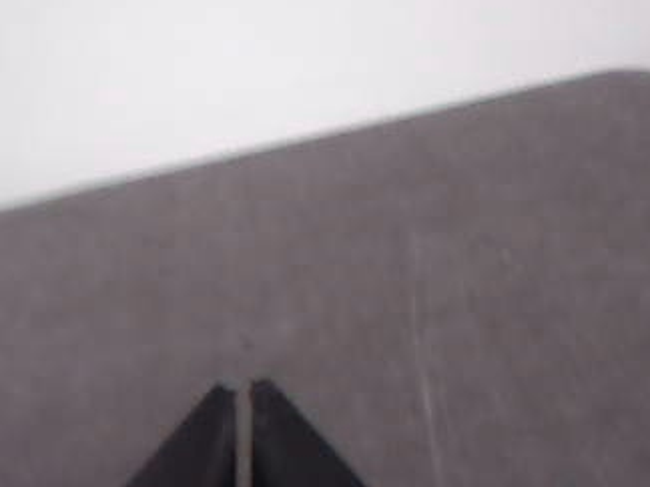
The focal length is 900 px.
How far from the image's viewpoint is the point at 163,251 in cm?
61.4

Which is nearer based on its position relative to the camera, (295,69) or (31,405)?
(31,405)

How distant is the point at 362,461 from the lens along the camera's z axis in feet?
1.31

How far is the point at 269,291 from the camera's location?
54.0 centimetres

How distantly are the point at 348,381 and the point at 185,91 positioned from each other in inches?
13.75

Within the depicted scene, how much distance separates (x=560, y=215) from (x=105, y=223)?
1.068 ft

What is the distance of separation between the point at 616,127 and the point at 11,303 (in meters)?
0.44

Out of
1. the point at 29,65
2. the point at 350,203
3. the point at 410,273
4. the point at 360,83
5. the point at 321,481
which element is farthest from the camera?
the point at 360,83

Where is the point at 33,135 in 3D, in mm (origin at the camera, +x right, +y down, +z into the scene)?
(-236, -87, 713)

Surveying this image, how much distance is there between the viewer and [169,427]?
1.439 feet

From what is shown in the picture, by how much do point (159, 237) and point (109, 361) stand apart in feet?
0.51

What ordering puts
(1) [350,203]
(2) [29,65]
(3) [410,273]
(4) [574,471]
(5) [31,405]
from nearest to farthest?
(4) [574,471] → (5) [31,405] → (3) [410,273] → (1) [350,203] → (2) [29,65]

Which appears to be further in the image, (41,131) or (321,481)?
(41,131)

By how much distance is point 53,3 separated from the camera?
669mm

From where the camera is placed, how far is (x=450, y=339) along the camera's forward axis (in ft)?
1.54

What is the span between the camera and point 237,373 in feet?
1.54

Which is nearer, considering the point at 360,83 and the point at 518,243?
the point at 518,243

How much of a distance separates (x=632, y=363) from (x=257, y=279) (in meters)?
0.22

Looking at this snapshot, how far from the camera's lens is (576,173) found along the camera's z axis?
619 millimetres

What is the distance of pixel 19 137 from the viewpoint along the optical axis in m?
0.71

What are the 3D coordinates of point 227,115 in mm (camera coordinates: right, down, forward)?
(-79, -105, 731)

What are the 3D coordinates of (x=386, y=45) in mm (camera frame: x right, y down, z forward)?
(49, -159, 725)

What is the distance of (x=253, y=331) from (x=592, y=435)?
18.8 centimetres
